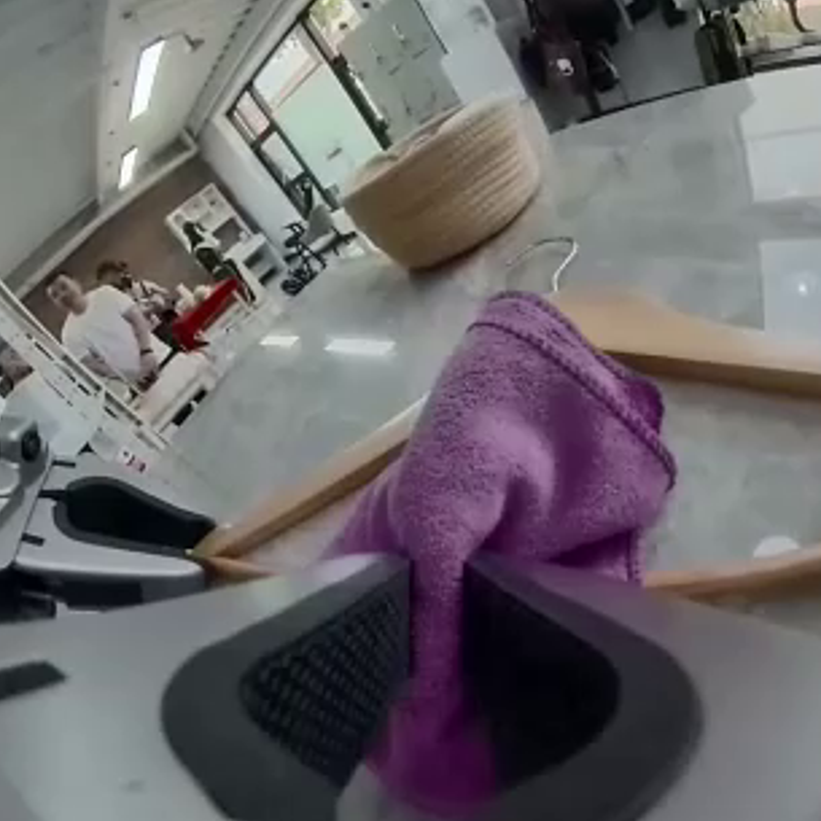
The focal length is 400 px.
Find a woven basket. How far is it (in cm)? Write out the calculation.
Pixel: (464, 176)
Edges: (418, 133), (484, 237)
Size in pixels = √((484 - 418)² + (237 - 133)²) = 123 px
Real size ≈ 9.8 cm
Depth = focal length · real size / size in pixels = 400 · 9.8 / 123 = 31.9 cm
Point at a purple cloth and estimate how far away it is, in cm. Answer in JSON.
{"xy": [534, 453], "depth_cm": 10.2}
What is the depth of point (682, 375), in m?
0.144
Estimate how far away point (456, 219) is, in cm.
31.6
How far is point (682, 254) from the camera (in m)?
0.194
